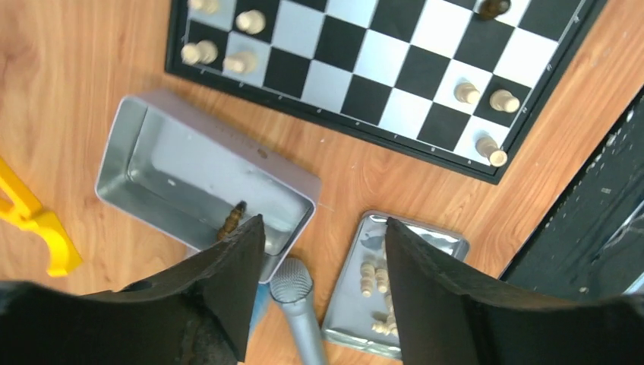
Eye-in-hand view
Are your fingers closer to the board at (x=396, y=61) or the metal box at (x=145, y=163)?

the board

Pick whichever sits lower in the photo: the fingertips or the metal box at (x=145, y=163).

the fingertips

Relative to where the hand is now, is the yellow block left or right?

left

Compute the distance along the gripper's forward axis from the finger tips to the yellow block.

117 millimeters

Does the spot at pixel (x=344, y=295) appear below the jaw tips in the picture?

yes

